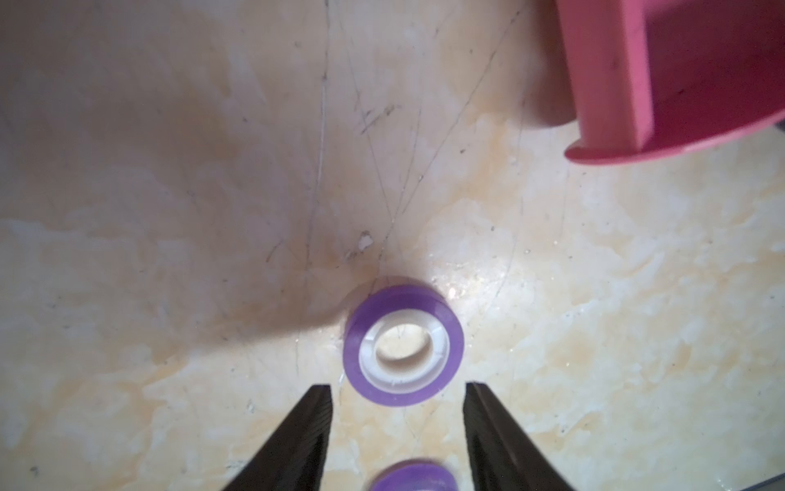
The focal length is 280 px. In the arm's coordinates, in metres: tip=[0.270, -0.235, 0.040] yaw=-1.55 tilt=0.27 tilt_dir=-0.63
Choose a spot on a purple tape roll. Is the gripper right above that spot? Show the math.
Purple tape roll: at (404, 304)
Spot straight below the gripper: (384, 344)
Error right in the picture ≈ 0.007 m
Error up in the picture ≈ 0.021 m
Picture right, in the arm's axes = (cos(yaw), sin(yaw)) = (cos(-1.55), sin(-1.55)) = (0.021, -1.000)
Picture up, in the arm's axes = (-sin(yaw), cos(yaw)) = (1.000, 0.021)
Move = error right · picture right + error up · picture up = 0.007 · (0.021, -1.000) + 0.021 · (1.000, 0.021) = (0.021, -0.007) m
New position = tip + move = (0.270, -0.235) + (0.021, -0.007) = (0.291, -0.242) m
Length of the move = √(0.021² + (-0.007)²) = 0.022 m
Lined up (within 0.02 m)? 0.022 ≥ 0.02, so no
